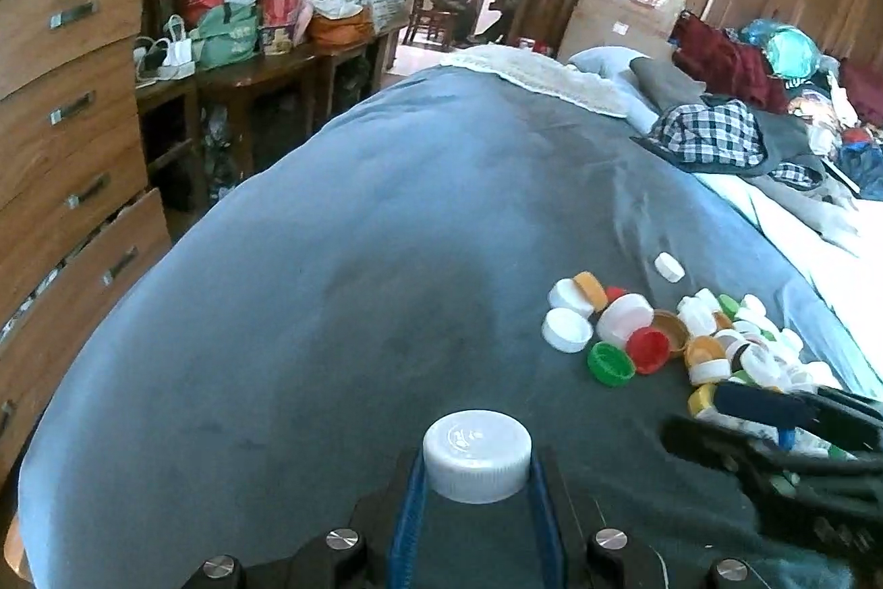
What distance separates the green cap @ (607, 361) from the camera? roughly 9.4 inches
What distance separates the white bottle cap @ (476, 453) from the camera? roughly 4.4 inches
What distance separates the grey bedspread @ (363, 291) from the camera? roughly 9.2 inches
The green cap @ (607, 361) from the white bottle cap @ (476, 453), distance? roughly 5.9 inches
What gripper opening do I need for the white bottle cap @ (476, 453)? roughly 1.2 inches
